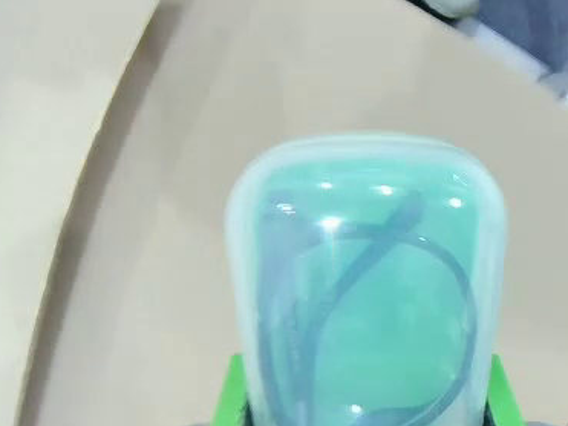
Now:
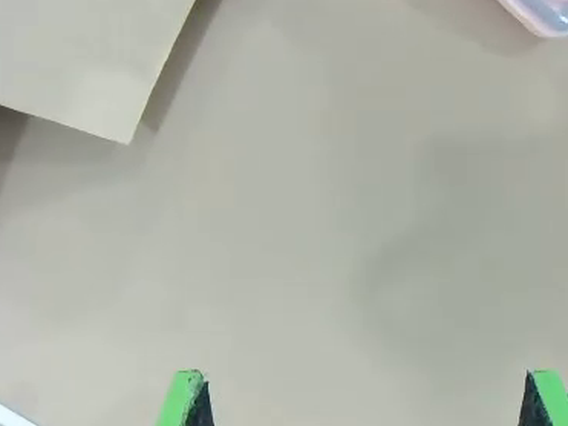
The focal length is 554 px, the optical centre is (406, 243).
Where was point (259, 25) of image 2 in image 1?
[83, 405]
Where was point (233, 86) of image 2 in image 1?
out of view
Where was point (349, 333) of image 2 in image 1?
out of view
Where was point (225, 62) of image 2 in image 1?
out of view
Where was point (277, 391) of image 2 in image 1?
out of view
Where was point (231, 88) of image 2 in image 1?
out of view
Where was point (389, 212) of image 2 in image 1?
out of view
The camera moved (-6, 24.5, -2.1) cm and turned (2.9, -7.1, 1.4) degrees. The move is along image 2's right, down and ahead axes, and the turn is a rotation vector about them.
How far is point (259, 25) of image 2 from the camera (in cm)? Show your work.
Same point in image 1: (83, 405)
Lens distortion: too large to triangulate
Depth by eye ≈ 31.2 cm
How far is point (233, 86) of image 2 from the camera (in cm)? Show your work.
Same point in image 1: out of view, so can't triangulate
Depth by eye ≈ 31.7 cm
